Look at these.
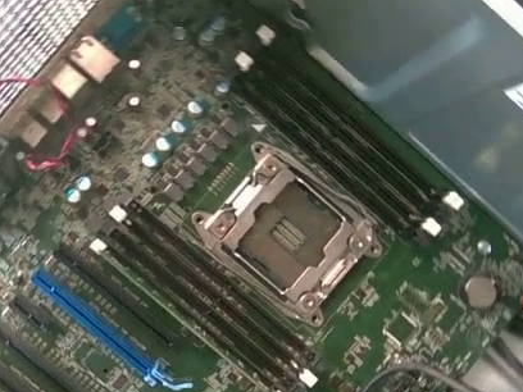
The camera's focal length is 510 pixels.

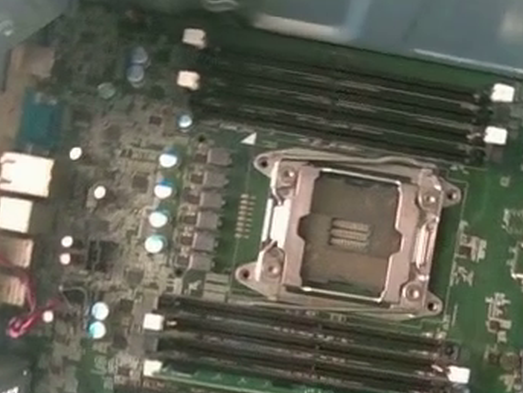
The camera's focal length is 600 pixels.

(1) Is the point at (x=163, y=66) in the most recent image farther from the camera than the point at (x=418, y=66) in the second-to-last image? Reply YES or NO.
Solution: YES
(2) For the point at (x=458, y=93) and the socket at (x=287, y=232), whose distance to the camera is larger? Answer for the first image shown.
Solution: The socket at (x=287, y=232)
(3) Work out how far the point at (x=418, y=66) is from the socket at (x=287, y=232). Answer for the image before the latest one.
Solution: 119 millimetres
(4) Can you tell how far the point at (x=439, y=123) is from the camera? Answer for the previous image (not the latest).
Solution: 287 millimetres
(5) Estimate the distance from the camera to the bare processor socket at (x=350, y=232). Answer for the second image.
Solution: 297 millimetres
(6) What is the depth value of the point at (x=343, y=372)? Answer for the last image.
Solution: 288 millimetres
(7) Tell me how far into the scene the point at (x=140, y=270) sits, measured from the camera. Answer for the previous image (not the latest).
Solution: 300 millimetres
